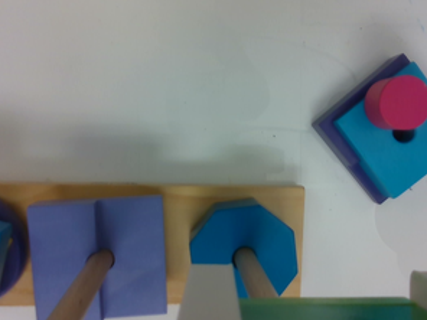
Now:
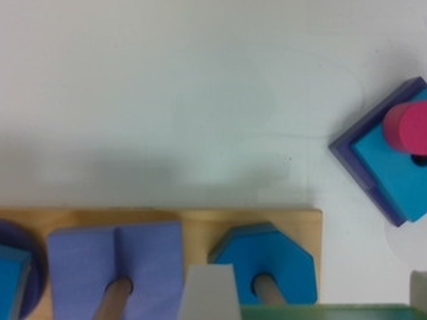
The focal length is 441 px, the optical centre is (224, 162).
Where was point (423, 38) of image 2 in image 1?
[407, 16]
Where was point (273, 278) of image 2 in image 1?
[254, 252]
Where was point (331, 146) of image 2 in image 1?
[314, 123]
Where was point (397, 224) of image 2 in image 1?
[379, 201]
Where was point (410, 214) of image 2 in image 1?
[392, 190]
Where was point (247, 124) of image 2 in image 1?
[231, 101]
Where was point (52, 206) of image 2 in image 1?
[34, 182]
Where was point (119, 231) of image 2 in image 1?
[100, 203]
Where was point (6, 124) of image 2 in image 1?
out of view
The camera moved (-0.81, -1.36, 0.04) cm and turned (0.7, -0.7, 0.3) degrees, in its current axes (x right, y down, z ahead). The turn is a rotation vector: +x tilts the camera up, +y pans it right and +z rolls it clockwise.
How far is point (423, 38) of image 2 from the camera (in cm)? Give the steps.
Match in image 1: (407, 16)
Lens distortion: small
Corrected for the turn = (407, 16) rotated by (-0.7, 0.7, -0.3) degrees = (412, 20)
Shift in y = 20 - 38 = -18 px
Pixels from centre = 20 - 162 = -142 px
Depth = (focal length * move down - pixels from centre * move ahead) / shift = (441 * (-1.36) - (-142) * 0.04) / (-18) = (-599.76 - (-5.68)) / (-18) = -594.08 / (-18) = 33.0 cm
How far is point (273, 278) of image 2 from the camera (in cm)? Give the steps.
Match in image 1: (254, 252)
Lens distortion: small
Corrected for the turn = (254, 252) rotated by (-0.7, 0.7, -0.3) degrees = (260, 258)
Shift in y = 258 - 278 = -20 px
Pixels from centre = 258 - 162 = 96 px
Depth = (focal length * move down - pixels from centre * move ahead) / shift = (441 * (-1.36) - 96 * 0.04) / (-20) = (-599.76 - 3.84) / (-20) = -603.6 / (-20) = 30.2 cm
